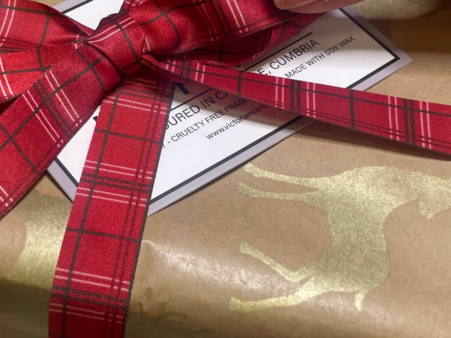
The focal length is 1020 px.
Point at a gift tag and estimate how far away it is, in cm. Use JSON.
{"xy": [219, 112], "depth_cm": 31.7}
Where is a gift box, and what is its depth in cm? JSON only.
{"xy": [258, 247], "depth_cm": 29.5}
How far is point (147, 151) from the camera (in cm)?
30.6
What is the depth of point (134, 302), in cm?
28.9
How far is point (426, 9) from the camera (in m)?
0.341
